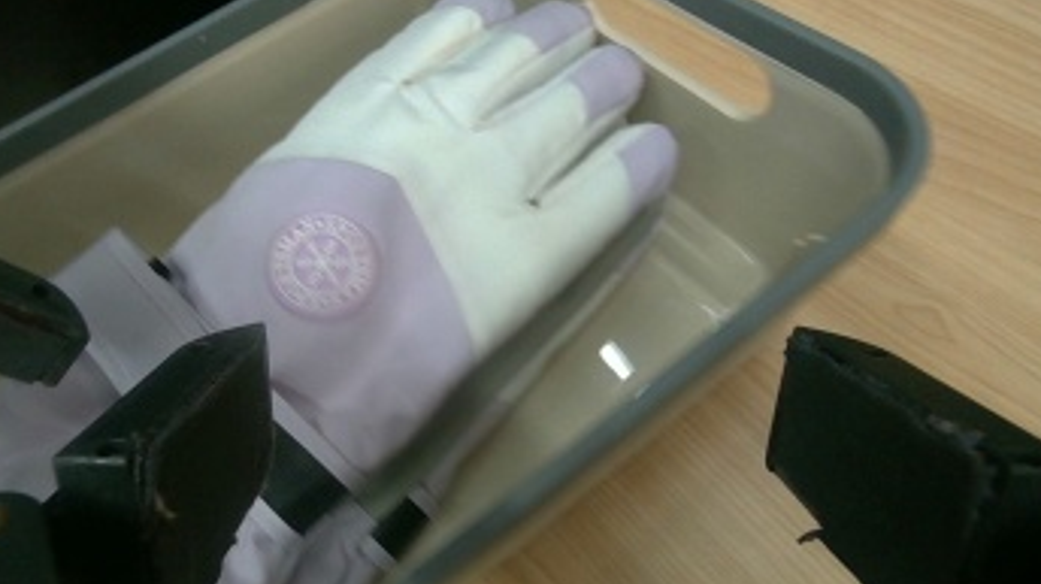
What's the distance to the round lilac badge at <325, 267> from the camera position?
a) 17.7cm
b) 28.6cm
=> a
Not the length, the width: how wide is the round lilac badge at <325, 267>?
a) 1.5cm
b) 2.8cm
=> b
